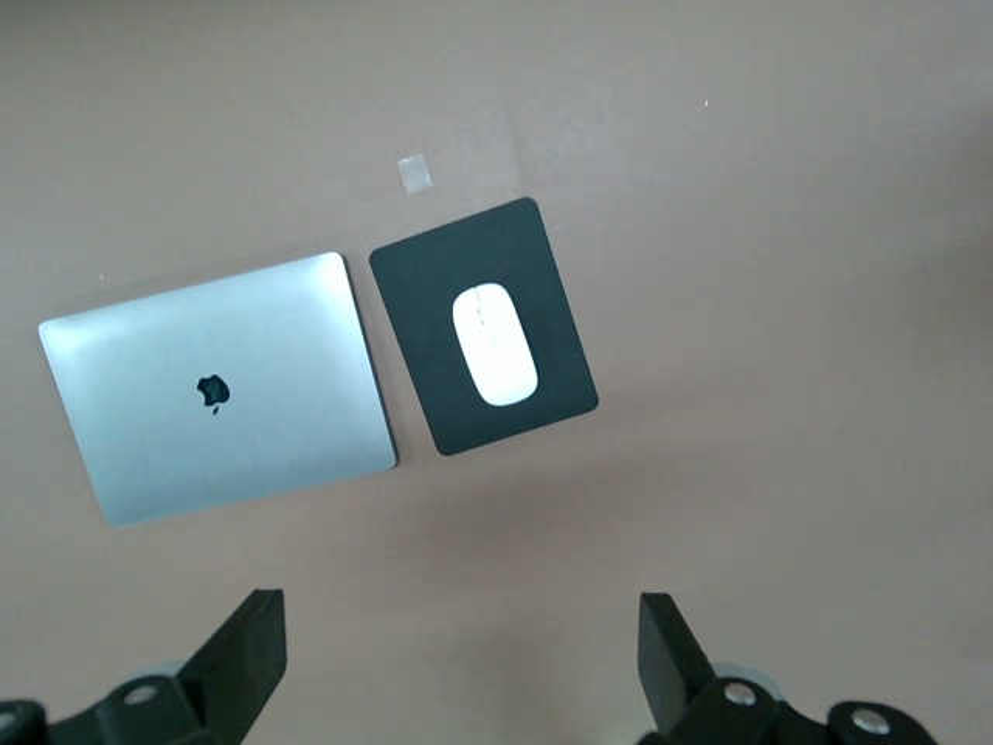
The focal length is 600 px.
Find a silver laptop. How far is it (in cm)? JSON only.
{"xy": [228, 388], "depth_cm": 57.0}
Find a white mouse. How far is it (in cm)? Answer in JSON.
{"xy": [484, 314], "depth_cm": 55.9}
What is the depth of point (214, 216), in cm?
55.5
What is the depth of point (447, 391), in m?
0.575
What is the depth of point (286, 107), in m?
0.536
